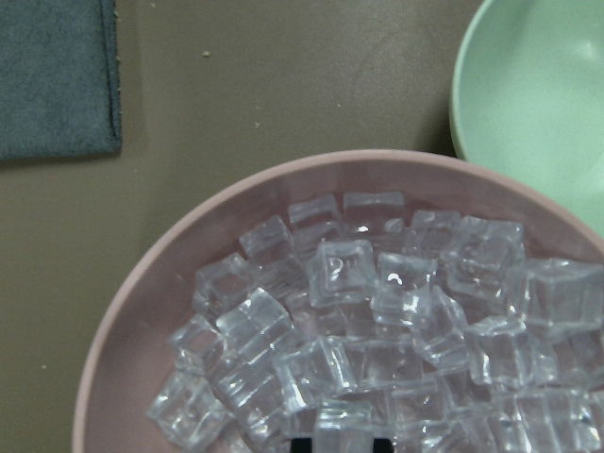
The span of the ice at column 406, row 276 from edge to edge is 0.8 inches.
